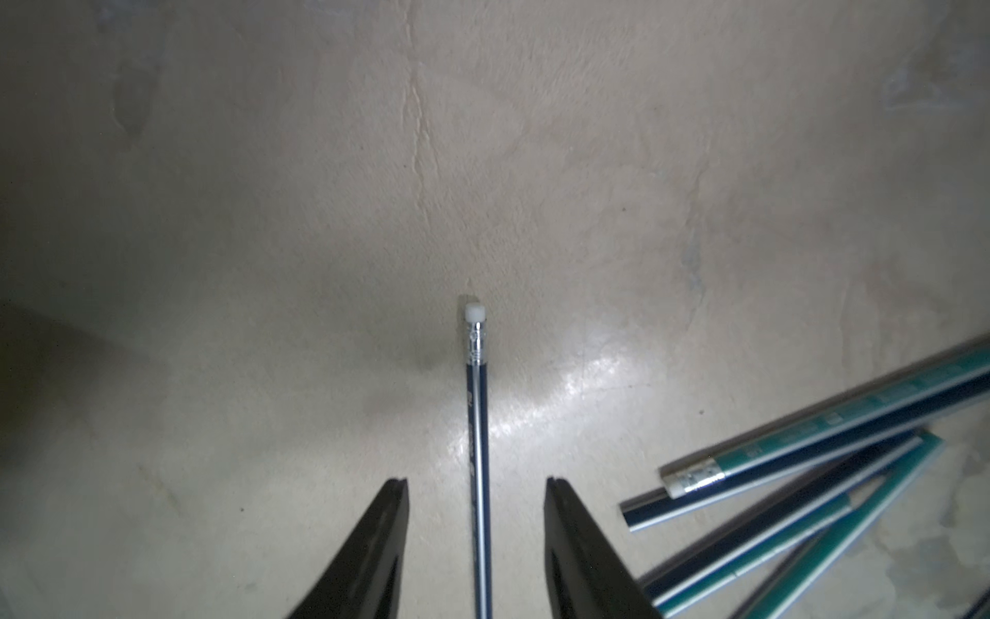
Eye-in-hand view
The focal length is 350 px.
### Which direction and how far sideways to align the fingertips with the dark pencil at pixel (478,408) (mm)? No need to be exact. Don't use digits.
Left two millimetres

### tcp to the dark pencil at pixel (478,408) along the approach axis, how far
Report lengths in mm. No need to be exact. Don't use digits.
Thirty-one millimetres

